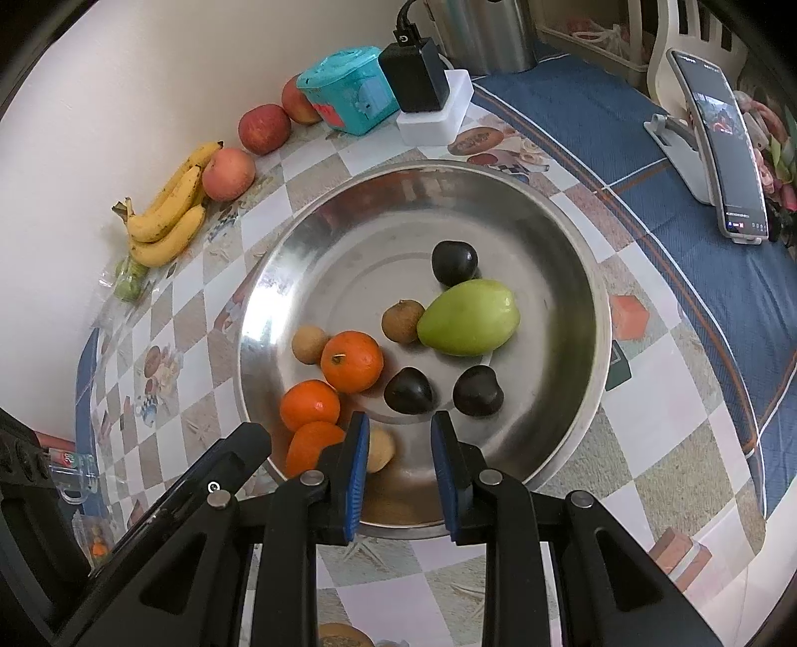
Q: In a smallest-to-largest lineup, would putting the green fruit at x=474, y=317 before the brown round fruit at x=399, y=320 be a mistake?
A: yes
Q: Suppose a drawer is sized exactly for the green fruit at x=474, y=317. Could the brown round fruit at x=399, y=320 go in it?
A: yes
